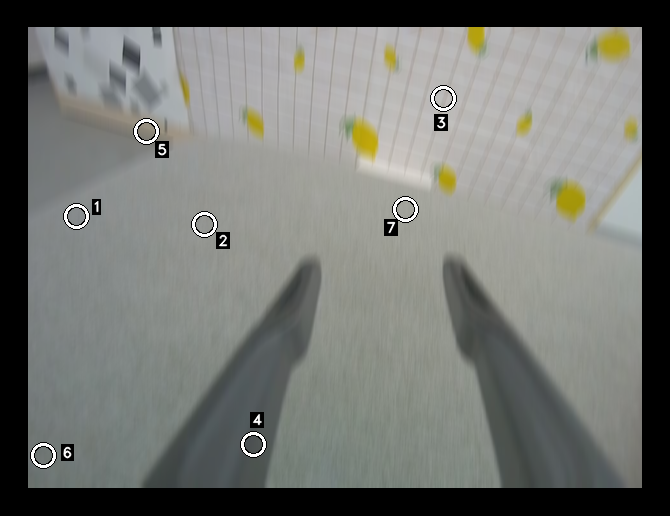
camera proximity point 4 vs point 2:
Point 4.
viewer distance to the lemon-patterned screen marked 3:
71.5cm.
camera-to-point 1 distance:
27.1cm.
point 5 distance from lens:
108.6cm.
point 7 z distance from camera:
31.4cm.
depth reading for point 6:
14.5cm.
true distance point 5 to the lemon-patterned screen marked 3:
96.4cm.
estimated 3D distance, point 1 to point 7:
28.6cm.
